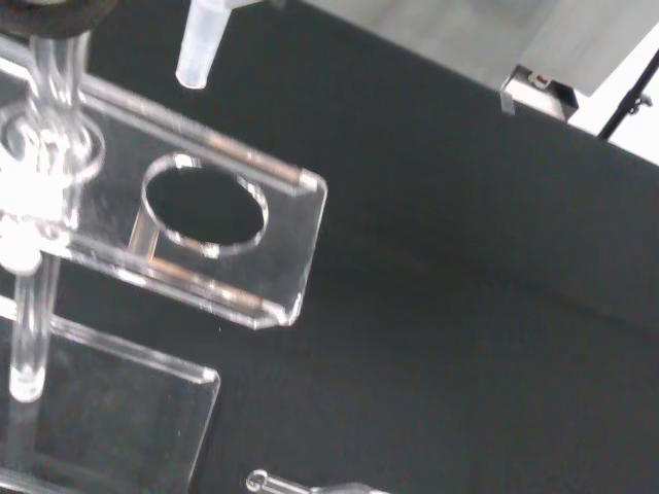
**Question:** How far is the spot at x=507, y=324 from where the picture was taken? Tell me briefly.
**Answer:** 54.4 cm from the camera.

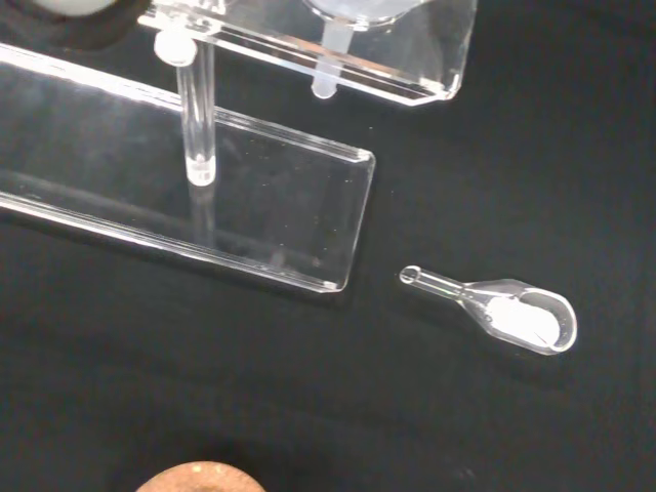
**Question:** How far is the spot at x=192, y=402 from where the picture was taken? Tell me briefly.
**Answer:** 32.8 cm from the camera.

